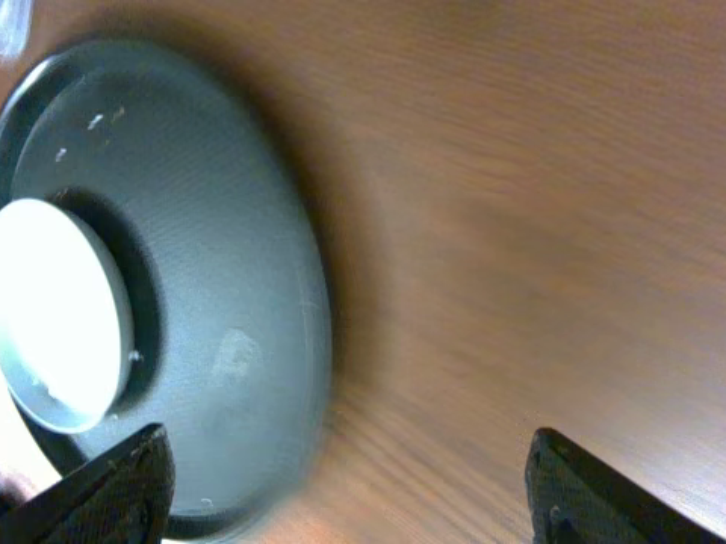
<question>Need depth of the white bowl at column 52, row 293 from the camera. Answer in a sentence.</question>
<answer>The camera is 40.9 cm from the white bowl.</answer>
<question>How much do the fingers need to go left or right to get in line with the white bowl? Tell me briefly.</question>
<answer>24.5 cm to the left or so.</answer>
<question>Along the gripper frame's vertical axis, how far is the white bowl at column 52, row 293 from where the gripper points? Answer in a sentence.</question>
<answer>It's 11.7 cm down.</answer>
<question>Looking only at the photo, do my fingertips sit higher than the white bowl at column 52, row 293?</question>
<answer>No.</answer>
